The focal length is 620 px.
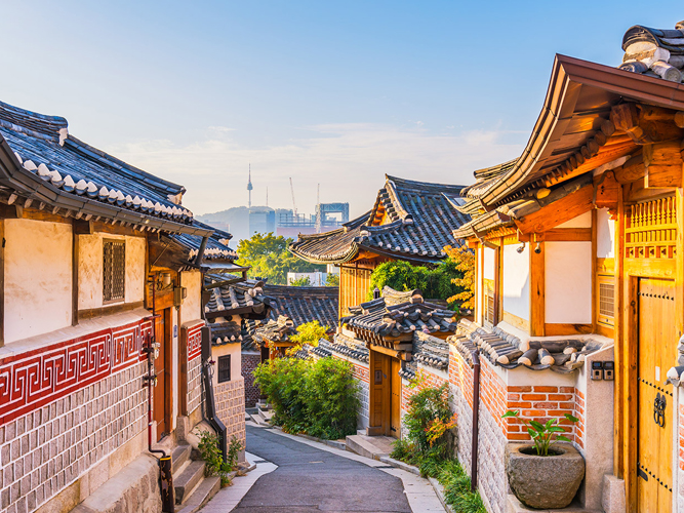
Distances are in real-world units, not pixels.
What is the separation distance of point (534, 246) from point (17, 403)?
17.8 ft

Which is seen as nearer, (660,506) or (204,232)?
(660,506)

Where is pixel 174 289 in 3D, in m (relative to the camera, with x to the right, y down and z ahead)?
(-3.05, 0.61, 11.32)

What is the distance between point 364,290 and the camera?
71.8 ft

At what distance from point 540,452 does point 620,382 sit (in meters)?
1.19

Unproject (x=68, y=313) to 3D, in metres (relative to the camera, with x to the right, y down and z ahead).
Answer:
(-2.98, 0.62, 6.73)

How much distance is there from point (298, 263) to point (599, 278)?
61600mm

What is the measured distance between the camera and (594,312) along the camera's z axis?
671 cm

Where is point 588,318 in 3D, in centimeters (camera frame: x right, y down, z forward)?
(268, 68, 677)

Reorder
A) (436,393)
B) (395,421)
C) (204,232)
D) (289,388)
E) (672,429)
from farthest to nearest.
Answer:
(289,388)
(395,421)
(436,393)
(204,232)
(672,429)

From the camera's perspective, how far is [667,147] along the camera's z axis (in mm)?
4349

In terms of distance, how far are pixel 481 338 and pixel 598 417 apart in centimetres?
246

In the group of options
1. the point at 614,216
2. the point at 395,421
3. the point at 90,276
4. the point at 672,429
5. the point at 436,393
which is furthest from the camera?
the point at 395,421

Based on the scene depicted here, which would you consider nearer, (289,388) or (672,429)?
(672,429)

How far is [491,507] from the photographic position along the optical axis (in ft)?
25.9

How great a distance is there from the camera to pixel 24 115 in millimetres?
8444

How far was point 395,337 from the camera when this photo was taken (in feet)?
48.6

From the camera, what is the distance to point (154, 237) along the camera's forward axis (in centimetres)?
958

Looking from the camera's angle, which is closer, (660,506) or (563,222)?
(660,506)

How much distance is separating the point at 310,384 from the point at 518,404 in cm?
1268

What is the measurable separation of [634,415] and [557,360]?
0.97m

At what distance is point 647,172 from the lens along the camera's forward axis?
14.7ft

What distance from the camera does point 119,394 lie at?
8.10 m
